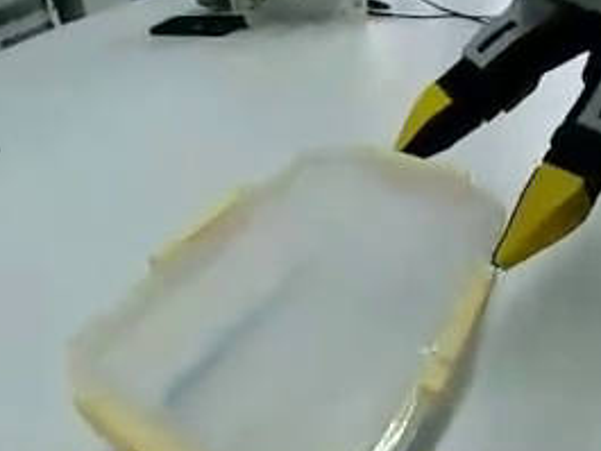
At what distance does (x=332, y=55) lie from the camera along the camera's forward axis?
594 mm

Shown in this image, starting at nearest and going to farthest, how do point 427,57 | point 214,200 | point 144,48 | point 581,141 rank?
1. point 581,141
2. point 214,200
3. point 427,57
4. point 144,48

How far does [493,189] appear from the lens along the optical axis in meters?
0.336

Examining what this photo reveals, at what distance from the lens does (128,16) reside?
3.094 ft

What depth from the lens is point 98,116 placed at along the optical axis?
0.478 meters

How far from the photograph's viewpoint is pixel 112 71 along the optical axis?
612mm

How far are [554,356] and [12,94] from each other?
0.711 m

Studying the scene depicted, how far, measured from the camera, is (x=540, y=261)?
272mm

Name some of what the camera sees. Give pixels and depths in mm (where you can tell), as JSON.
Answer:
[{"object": "phone", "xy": [198, 23], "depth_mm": 755}, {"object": "food container", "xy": [289, 338]}]

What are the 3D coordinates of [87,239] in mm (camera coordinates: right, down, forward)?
(-145, 9, 304)

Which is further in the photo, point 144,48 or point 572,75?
point 144,48

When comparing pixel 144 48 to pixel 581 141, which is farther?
pixel 144 48

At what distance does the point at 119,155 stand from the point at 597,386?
394 millimetres

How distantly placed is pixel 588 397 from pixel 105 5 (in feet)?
11.453

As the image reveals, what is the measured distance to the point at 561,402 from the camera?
0.637 feet

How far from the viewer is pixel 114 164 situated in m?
0.386

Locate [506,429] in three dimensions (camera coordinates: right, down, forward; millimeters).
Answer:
(94, 89, 186)

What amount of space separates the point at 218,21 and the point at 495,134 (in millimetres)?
532
